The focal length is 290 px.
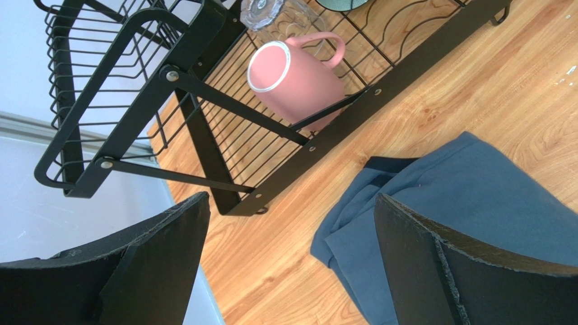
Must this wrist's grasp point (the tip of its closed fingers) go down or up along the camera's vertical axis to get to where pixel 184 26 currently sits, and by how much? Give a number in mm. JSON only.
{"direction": "up", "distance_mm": 102}

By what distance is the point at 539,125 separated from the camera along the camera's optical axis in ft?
0.898

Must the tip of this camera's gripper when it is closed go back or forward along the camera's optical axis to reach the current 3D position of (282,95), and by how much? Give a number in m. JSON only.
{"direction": "forward", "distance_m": 0.158}

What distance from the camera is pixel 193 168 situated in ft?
1.811

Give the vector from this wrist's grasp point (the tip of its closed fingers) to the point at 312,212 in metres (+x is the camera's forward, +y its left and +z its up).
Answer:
(0.245, -0.026, -0.045)

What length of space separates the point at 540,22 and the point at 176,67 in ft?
1.129

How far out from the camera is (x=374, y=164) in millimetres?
342

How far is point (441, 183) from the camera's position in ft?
0.906

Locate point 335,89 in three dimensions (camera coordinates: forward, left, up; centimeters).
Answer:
(34.6, -5.0, 8.9)

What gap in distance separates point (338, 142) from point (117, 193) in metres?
0.451

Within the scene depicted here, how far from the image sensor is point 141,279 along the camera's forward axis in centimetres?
8.2

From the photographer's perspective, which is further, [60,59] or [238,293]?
[238,293]

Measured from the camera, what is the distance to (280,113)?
332 millimetres

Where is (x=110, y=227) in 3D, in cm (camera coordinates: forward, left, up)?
(50.7, 31.9, -10.9)

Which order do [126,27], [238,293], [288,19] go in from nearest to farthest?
[126,27] < [288,19] < [238,293]

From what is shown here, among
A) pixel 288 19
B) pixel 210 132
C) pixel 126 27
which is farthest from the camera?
pixel 210 132

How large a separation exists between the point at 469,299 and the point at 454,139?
26.4 centimetres

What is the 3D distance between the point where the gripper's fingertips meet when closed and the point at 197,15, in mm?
125

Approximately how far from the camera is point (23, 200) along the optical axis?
43.8 centimetres

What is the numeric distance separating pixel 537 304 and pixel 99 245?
0.102 metres

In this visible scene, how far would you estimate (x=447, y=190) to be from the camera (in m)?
0.272

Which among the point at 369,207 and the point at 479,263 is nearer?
the point at 479,263

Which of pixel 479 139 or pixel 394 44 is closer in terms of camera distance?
pixel 479 139

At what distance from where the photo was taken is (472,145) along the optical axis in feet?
0.918

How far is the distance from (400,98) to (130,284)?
1.127 ft

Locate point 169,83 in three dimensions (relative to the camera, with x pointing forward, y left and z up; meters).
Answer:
(0.197, 0.084, 0.055)

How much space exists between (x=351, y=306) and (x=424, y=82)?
0.276m
